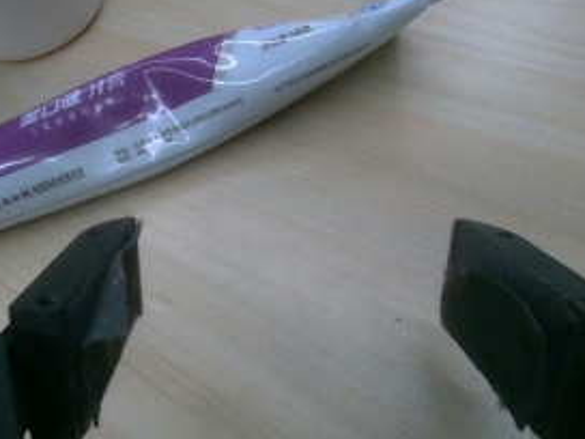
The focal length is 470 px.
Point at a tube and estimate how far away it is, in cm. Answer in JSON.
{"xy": [117, 130], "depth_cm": 15.4}
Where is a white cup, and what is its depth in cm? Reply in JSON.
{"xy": [20, 3], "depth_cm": 19.6}
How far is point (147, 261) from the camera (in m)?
0.149
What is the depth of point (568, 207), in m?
0.131
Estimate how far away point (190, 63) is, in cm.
15.1
